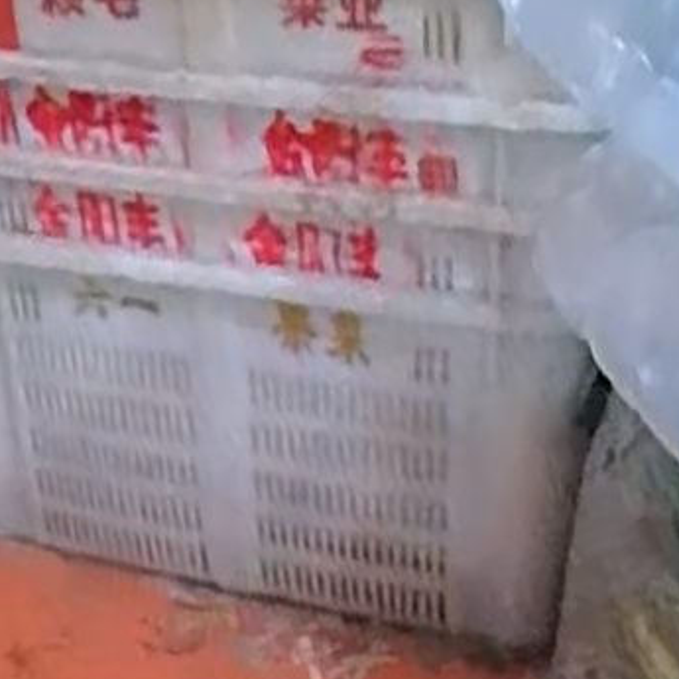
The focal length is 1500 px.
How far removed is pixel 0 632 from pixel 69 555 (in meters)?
0.110

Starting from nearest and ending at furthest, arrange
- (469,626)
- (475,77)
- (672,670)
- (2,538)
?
(672,670)
(475,77)
(469,626)
(2,538)

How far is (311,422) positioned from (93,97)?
0.315 meters

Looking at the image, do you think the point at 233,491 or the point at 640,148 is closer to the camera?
the point at 640,148

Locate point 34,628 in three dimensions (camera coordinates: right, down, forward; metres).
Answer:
(-0.274, 0.259, 1.336)

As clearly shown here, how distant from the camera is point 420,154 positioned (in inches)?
43.24

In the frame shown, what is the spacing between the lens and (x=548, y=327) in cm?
111.3

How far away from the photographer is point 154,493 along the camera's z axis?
1.348 meters

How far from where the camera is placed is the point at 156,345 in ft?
4.120

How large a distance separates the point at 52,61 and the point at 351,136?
25.1 centimetres

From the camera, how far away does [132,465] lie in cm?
134.5

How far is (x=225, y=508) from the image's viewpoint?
1.322 metres

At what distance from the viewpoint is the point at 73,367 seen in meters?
1.304

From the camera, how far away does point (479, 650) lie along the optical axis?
50.14 inches

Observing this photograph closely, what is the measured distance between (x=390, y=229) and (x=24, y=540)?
0.542m

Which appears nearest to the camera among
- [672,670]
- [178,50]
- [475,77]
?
[672,670]

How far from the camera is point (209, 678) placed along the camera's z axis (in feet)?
4.284

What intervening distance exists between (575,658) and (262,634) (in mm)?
424

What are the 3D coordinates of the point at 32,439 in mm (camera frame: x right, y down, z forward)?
(-284, 93, 1379)

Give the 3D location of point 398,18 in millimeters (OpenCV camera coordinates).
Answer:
(43, -232, 1090)

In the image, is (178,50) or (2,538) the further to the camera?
(2,538)

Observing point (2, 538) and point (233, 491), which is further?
point (2, 538)

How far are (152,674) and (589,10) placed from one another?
0.711 m
